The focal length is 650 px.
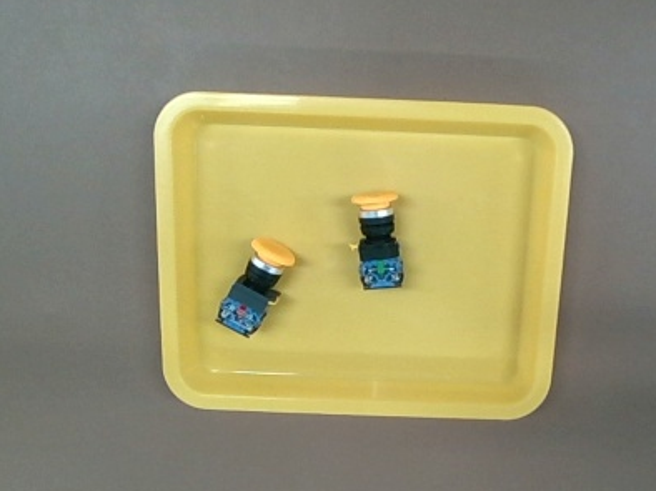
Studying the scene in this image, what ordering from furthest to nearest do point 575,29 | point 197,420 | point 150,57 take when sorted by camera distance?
point 197,420 > point 150,57 > point 575,29

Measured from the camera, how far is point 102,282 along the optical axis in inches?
23.04

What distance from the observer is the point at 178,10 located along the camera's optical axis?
1.785 feet

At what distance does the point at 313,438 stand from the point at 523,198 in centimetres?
28.6

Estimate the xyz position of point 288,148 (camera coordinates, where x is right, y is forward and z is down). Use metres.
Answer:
(-0.031, 0.551, -0.080)

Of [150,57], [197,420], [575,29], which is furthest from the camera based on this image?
[197,420]

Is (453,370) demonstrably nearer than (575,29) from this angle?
No

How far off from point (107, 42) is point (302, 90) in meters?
0.16

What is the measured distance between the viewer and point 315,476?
1.946 feet

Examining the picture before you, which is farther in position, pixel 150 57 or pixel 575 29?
pixel 150 57

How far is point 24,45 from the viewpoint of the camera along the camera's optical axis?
561mm

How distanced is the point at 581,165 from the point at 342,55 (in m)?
0.22

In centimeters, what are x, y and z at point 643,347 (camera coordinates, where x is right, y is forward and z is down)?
(28.2, 54.4, 9.0)

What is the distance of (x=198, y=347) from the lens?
58.3 centimetres

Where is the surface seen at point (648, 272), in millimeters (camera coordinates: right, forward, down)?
(279, 534, 23)

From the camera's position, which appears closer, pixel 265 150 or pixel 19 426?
pixel 265 150

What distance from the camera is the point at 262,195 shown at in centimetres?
55.9

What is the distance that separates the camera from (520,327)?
0.55 m

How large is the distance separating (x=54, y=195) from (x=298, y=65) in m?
0.24

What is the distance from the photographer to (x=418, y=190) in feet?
1.79

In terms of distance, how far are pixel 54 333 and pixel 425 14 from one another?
0.42m

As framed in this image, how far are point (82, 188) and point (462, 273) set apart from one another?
33.1 cm

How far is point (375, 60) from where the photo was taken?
1.750ft
